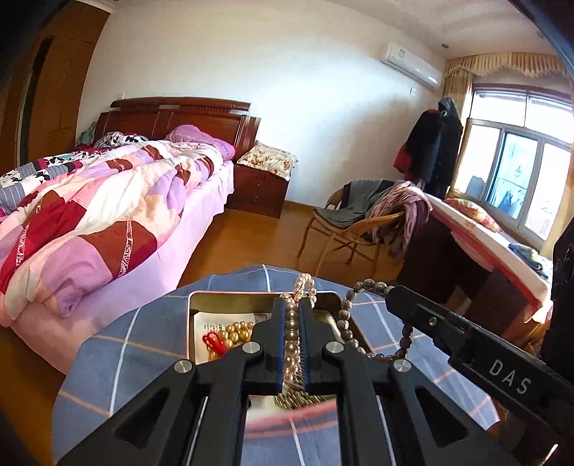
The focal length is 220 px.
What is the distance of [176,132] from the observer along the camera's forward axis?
162.5 centimetres

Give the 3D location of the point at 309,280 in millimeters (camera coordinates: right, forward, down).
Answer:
(13, 143, 22)

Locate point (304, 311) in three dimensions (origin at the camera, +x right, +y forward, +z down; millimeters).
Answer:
(8, 109, 32)

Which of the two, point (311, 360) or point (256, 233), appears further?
point (256, 233)

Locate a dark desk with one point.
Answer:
(497, 299)

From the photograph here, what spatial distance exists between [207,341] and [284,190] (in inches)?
76.49

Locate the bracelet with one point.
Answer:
(346, 323)

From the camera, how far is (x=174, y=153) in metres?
1.272

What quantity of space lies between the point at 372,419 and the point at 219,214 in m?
2.041

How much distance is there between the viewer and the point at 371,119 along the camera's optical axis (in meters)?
2.073

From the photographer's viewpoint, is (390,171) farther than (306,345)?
Yes

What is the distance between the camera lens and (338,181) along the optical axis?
2426mm

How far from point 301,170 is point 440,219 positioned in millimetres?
1560

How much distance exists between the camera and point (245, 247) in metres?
1.600

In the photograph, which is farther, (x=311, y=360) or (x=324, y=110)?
(x=324, y=110)

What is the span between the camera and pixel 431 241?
52.05 inches

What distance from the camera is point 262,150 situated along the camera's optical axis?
1.977 metres

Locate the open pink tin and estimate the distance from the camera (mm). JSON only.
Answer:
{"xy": [230, 298], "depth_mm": 252}

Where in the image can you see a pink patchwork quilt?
(90,215)

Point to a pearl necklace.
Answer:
(291, 337)

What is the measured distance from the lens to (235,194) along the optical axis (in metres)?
2.040

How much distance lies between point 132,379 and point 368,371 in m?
0.224
